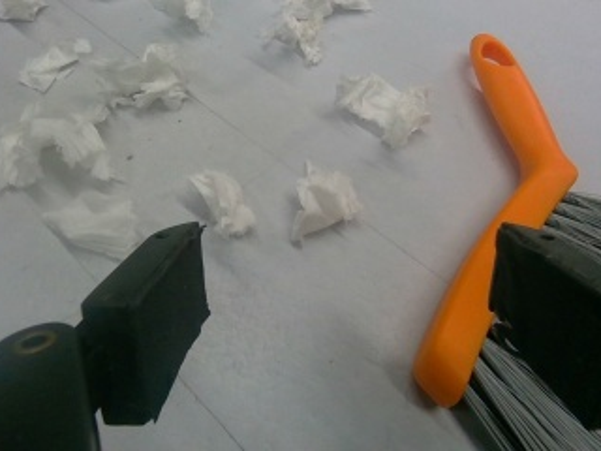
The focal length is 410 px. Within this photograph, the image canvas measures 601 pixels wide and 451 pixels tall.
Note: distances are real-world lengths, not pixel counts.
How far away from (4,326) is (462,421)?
0.522 feet

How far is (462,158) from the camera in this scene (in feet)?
0.640

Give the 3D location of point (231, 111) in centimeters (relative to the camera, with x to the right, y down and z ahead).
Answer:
(-3.5, -5.8, 20.9)

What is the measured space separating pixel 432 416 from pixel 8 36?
0.296 meters

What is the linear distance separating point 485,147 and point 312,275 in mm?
113

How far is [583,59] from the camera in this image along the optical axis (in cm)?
24.5

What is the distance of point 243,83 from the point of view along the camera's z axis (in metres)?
0.222

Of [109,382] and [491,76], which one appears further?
[491,76]

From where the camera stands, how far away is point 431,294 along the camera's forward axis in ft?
0.509

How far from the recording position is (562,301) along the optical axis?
7.1 centimetres

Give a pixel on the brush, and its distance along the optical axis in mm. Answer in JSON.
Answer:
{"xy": [545, 185], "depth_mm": 170}

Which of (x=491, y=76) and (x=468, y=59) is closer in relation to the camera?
(x=491, y=76)

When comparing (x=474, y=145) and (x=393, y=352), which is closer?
(x=393, y=352)

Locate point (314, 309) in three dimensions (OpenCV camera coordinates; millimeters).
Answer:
(5, 31, 151)

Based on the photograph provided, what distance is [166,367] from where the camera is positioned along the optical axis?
0.246 feet

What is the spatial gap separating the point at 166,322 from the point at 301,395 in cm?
7.3

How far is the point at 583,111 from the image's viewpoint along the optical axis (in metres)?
0.218

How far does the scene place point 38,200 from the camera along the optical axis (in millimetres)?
175
